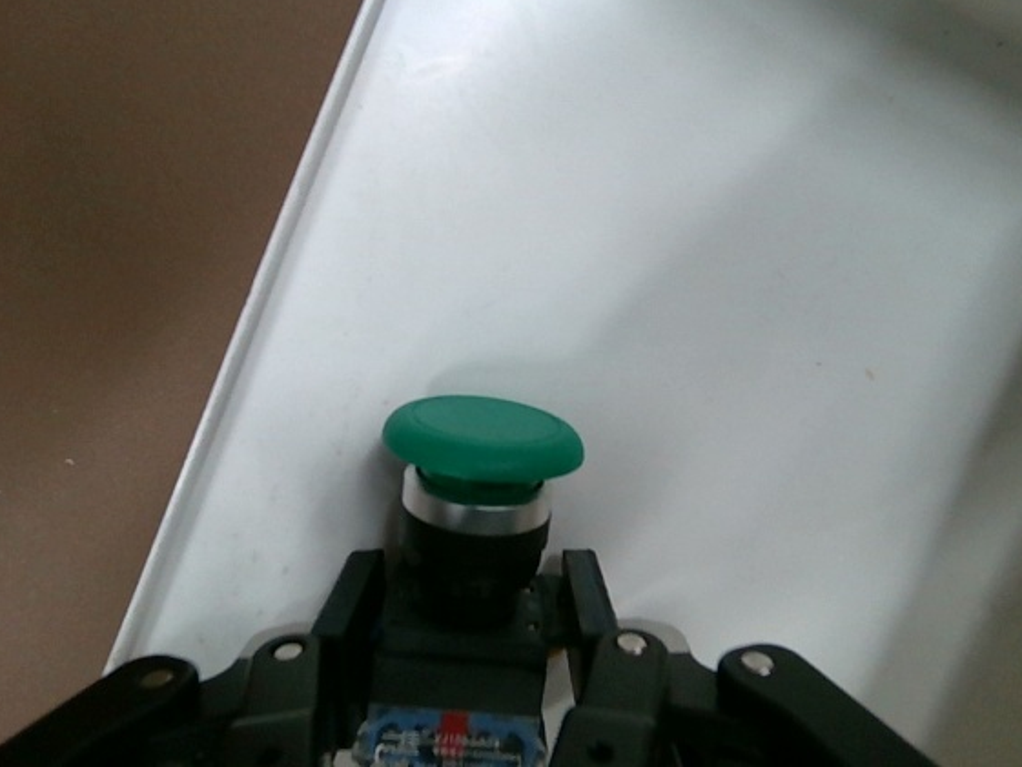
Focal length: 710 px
Operator: How far into the scene is the green-capped button, counting from the camera?
[A] 14 cm
[B] 24 cm
Robot: [A] 14 cm
Operator: Compute the real length of the green-capped button.
[A] 6 cm
[B] 4 cm
Robot: [B] 4 cm
